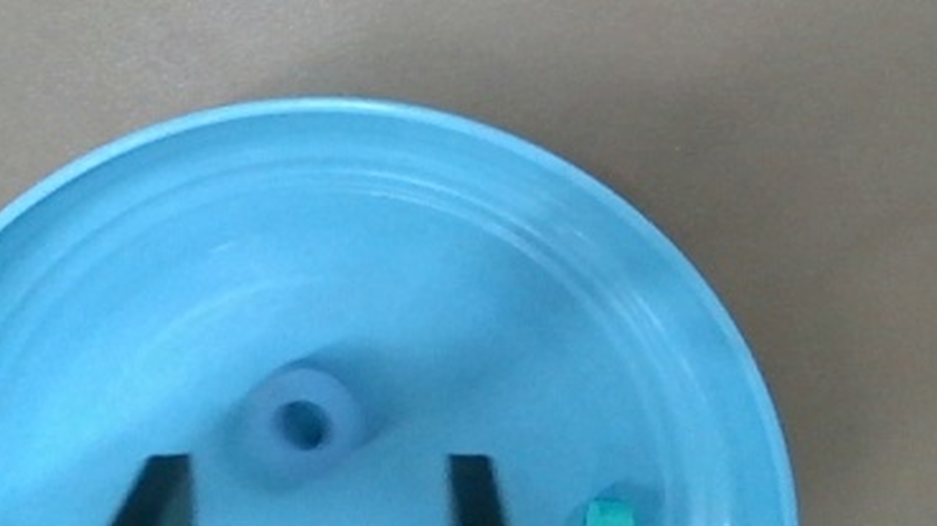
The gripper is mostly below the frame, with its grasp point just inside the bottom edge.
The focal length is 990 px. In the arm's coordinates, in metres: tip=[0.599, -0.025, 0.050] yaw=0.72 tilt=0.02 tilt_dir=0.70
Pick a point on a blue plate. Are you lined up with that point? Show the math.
Blue plate: at (316, 296)
Spot straight below the gripper: (327, 397)
Offset right in the picture ≈ -0.002 m
Offset up in the picture ≈ 0.023 m
Picture right, in the arm's axes = (cos(yaw), sin(yaw)) = (cos(0.72), sin(0.72)) = (0.752, 0.659)
Picture up, in the arm's axes = (-sin(yaw), cos(yaw)) = (-0.659, 0.752)
Move = offset right * picture right + offset up * picture up = -0.002 * (0.752, 0.659) + 0.023 * (-0.659, 0.752) = (-0.017, 0.016) m
New position = tip + move = (0.599, -0.025) + (-0.017, 0.016) = (0.582, -0.009) m
Length of the move = sqrt((-0.017)^2 + 0.016^2) = 0.023 m
Lined up (within 0.02 m)? 0.023 >= 0.02, so no
